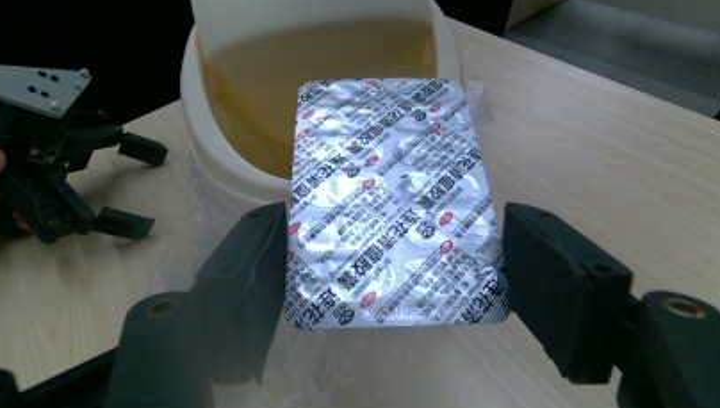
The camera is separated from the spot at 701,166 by 31 cm.
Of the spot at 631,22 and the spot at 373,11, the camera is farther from the spot at 631,22.
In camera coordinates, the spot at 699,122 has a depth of 34 cm.
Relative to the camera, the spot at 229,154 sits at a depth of 15 cm.
